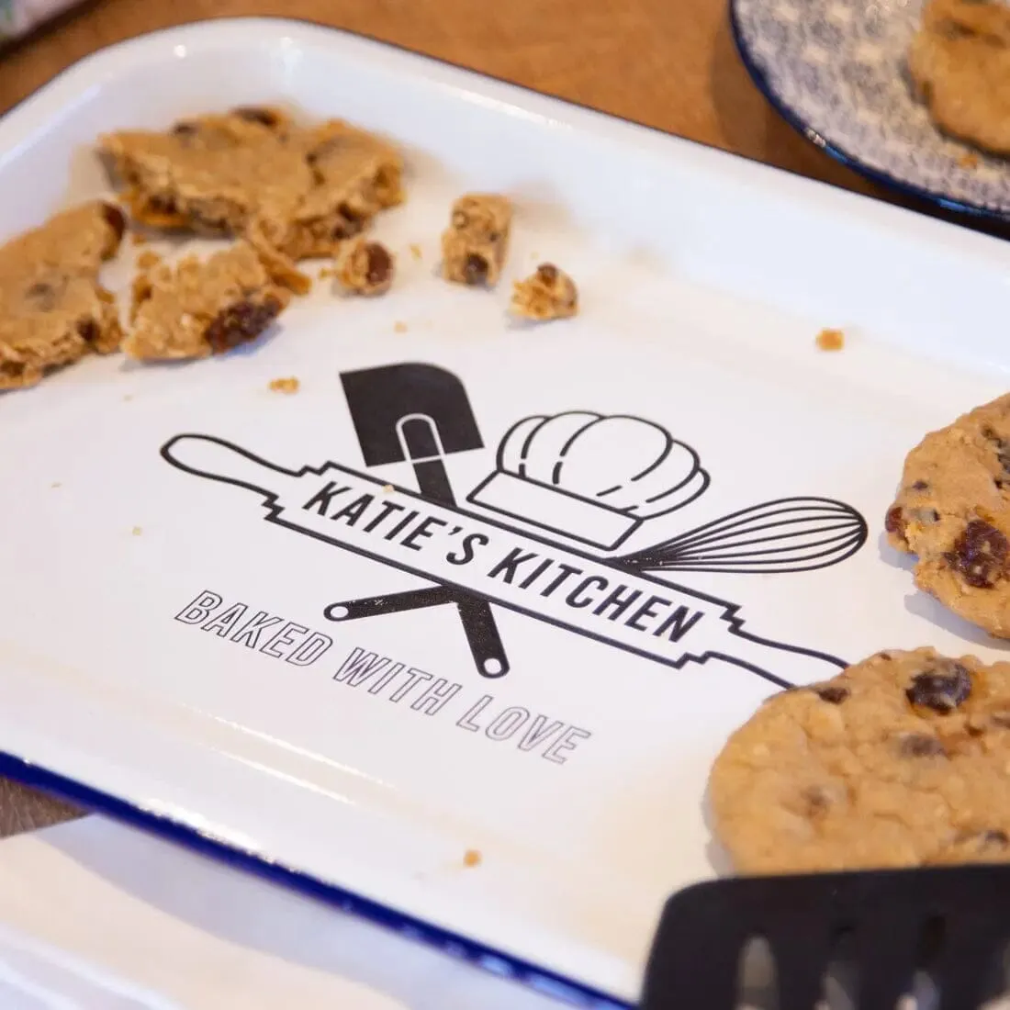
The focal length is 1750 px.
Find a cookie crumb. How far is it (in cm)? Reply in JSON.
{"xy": [476, 240], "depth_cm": 35.7}
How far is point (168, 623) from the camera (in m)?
0.311
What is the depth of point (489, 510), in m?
0.327
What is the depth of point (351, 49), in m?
0.373
